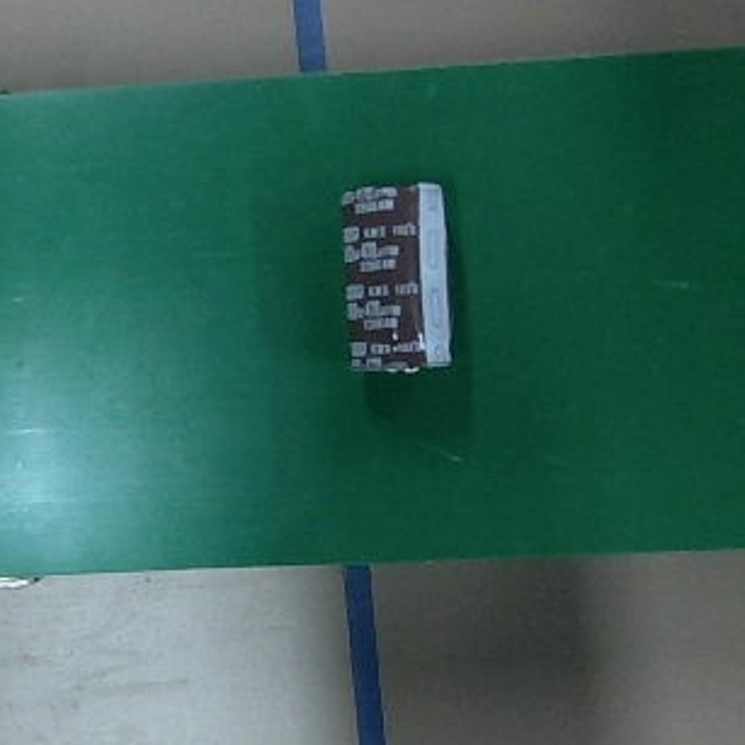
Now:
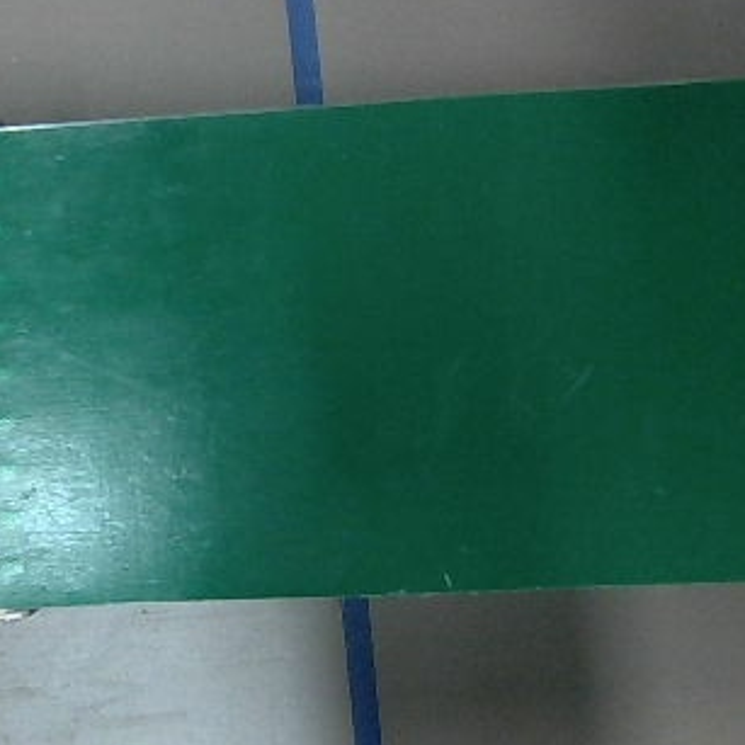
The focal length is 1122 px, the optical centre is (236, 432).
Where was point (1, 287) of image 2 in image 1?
[4, 255]
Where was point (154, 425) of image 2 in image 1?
[157, 393]
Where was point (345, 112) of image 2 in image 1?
[346, 80]
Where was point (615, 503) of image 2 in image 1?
[615, 470]
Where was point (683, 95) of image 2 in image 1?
[686, 62]
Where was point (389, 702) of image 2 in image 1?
[390, 669]
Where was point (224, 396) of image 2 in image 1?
[227, 364]
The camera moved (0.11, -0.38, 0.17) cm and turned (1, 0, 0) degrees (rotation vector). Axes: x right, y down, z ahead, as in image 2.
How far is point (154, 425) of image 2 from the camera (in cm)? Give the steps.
Same point in image 1: (157, 393)
Lens distortion: small
Without the rotation = (157, 393) rotated by (-1, 0, 0) degrees = (157, 413)
Shift in y = 413 − 425 = -12 px
Pixels from centre = 413 − 432 = -19 px
Depth = (focal length × move down − pixels from centre × move ahead) ÷ shift = (1122 × (-0.38) − (-19) × 0.17) ÷ (-12) = (-426.36 − (-3.23)) ÷ (-12) = -423.13 ÷ (-12) = 35.3 cm
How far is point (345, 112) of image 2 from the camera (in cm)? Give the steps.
Same point in image 1: (346, 80)
Lens distortion: small
Without the rotation = (346, 80) rotated by (-1, 0, 0) degrees = (345, 101)
Shift in y = 101 − 112 = -11 px
Pixels from centre = 101 − 432 = -331 px
Depth = (focal length × move down − pixels from centre × move ahead) ÷ shift = (1122 × (-0.38) − (-331) × 0.17) ÷ (-11) = (-426.36 − (-56.27)) ÷ (-11) = -370.09 ÷ (-11) = 33.6 cm
